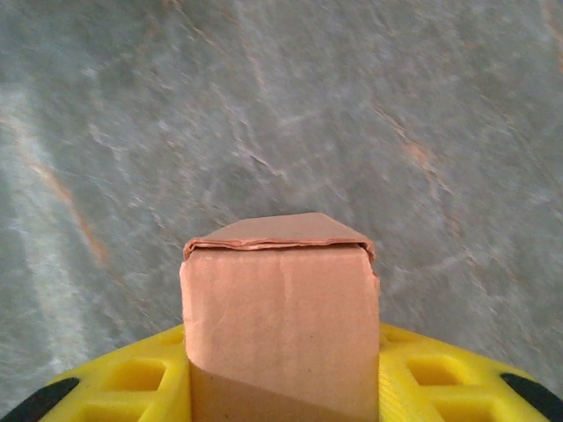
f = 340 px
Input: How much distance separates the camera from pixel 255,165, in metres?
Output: 0.171 metres or so.
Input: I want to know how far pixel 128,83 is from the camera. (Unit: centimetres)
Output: Around 16.0 centimetres.
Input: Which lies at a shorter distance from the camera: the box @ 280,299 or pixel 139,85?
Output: It looks like the box @ 280,299 is nearer.
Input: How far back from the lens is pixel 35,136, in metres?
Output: About 0.156 metres.
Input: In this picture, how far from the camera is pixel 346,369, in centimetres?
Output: Depth: 7.0 centimetres.
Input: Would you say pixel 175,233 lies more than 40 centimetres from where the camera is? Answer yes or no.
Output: no
